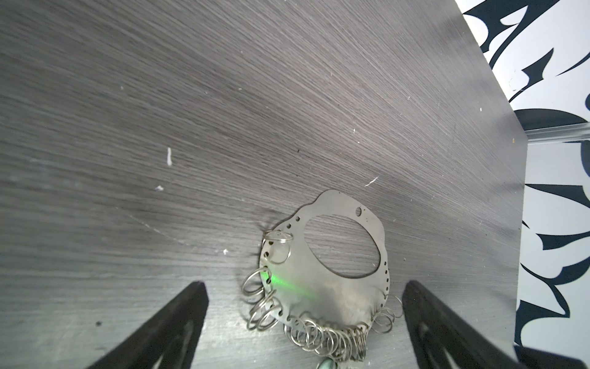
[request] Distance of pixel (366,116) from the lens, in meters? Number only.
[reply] 0.222
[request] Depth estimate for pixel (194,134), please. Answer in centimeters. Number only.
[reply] 13.1
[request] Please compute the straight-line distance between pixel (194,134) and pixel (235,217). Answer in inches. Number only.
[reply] 2.3
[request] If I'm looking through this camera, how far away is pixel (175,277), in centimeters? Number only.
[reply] 12.6
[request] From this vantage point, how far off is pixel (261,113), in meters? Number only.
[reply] 0.157
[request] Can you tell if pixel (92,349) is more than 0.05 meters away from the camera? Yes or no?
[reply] yes
